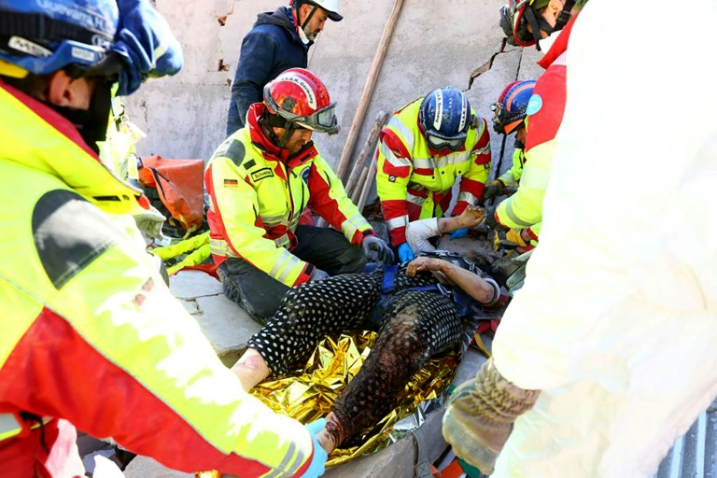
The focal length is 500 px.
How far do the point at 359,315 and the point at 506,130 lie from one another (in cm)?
185

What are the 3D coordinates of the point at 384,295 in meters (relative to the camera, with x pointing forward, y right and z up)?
(2.81, 0.14, -0.32)

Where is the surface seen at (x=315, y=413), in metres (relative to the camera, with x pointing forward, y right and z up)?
(2.32, -0.20, -0.80)

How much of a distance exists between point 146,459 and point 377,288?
1.35 metres

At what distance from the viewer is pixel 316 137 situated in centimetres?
546

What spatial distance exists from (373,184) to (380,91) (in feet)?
3.06

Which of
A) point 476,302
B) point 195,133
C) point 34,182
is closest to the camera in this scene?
point 34,182

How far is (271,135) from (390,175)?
44.7 inches

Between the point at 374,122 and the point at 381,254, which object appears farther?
the point at 374,122

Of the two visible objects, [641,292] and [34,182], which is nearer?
[34,182]

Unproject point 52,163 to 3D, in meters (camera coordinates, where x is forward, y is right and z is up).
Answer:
(0.84, -0.51, 0.13)

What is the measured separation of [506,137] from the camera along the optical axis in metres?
4.22

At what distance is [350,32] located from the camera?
5125 millimetres

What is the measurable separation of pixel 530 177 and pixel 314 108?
1.42m

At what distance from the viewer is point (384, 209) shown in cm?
398

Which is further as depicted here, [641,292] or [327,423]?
[327,423]

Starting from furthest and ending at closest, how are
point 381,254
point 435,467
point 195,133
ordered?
point 195,133 > point 381,254 > point 435,467

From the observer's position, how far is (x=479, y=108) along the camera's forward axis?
434 centimetres

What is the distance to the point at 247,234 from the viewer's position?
9.80 feet

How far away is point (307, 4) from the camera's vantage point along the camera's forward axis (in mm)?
4098

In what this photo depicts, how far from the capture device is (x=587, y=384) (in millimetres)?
1290

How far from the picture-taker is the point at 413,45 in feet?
15.2

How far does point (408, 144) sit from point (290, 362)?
6.85 ft
